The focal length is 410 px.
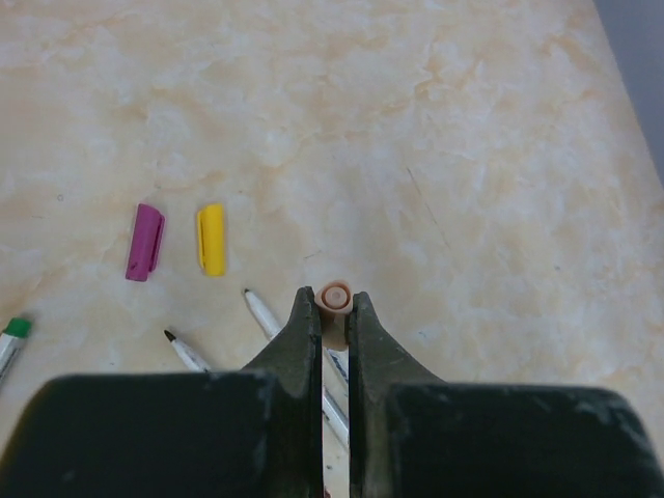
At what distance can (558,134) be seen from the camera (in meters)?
0.356

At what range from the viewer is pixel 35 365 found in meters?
0.203

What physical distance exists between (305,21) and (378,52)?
0.058m

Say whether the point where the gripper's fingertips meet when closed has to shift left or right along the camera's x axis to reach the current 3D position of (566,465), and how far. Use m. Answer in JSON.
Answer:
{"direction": "right", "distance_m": 0.016}

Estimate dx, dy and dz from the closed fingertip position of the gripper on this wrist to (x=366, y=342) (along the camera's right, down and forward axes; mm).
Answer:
(6, 3, -54)

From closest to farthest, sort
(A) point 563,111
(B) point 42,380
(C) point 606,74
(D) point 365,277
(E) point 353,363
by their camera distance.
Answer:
(E) point 353,363 → (B) point 42,380 → (D) point 365,277 → (A) point 563,111 → (C) point 606,74

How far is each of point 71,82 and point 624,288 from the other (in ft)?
1.458

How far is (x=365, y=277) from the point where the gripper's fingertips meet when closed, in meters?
0.124

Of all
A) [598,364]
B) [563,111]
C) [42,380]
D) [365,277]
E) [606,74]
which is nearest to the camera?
[42,380]

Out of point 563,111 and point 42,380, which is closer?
point 42,380

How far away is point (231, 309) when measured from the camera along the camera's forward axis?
23.9 centimetres

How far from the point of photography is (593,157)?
14.48 inches

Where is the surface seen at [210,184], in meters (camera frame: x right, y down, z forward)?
(-0.077, -0.040, 0.246)

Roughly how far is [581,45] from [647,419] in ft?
1.134

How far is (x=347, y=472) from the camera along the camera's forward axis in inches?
9.75

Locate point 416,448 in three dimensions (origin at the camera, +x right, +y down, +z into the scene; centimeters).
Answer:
(0.6, 1.5, 3.1)

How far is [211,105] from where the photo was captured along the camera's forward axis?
254 millimetres

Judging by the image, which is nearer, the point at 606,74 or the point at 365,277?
the point at 365,277

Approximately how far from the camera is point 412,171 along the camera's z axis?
297mm

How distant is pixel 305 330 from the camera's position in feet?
0.339

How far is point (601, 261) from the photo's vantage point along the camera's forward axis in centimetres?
35.0

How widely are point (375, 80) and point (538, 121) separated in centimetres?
15.7

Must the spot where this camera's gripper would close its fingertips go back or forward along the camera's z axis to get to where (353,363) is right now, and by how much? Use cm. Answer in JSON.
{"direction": "back", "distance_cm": 6.5}

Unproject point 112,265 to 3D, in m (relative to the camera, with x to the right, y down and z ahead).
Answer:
(-0.124, 0.008, 0.222)

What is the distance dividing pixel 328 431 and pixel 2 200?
0.221 m

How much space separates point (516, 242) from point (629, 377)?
15.7cm

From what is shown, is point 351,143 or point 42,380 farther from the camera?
point 351,143
